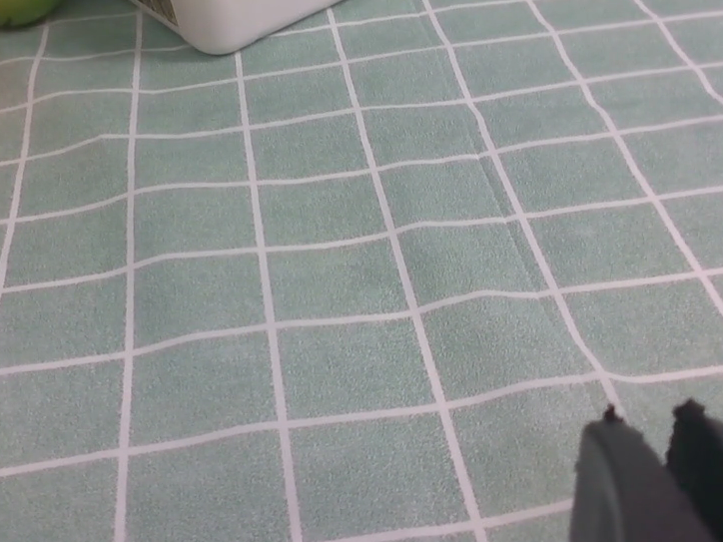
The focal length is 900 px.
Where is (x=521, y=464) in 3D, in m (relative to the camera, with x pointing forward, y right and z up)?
(0.257, 0.044, -0.054)

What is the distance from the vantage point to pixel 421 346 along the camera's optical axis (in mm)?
290

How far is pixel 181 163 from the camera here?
365 mm

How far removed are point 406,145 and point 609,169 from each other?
0.078m

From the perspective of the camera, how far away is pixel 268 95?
0.398 metres

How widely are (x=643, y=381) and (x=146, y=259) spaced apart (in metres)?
0.173

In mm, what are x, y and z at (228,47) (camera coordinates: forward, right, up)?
(424, -63, 106)

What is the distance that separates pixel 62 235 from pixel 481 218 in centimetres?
15.7

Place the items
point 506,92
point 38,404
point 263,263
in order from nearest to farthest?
point 38,404, point 263,263, point 506,92

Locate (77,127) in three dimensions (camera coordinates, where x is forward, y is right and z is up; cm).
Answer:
(38.9, -12.4, 6.3)

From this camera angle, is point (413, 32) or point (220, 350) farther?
point (413, 32)

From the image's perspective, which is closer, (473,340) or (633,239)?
(473,340)

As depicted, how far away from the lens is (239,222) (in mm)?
337

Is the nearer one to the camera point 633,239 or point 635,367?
point 635,367

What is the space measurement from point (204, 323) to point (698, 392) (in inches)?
6.06

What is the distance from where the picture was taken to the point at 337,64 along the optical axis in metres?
0.415

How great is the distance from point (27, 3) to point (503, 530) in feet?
1.140

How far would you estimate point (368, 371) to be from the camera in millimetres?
283

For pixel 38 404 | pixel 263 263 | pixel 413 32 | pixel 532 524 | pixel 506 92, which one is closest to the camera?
pixel 532 524

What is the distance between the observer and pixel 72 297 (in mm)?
313

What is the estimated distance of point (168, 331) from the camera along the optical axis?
0.980ft

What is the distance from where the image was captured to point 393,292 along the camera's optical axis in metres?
0.307

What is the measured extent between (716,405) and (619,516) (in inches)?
7.64
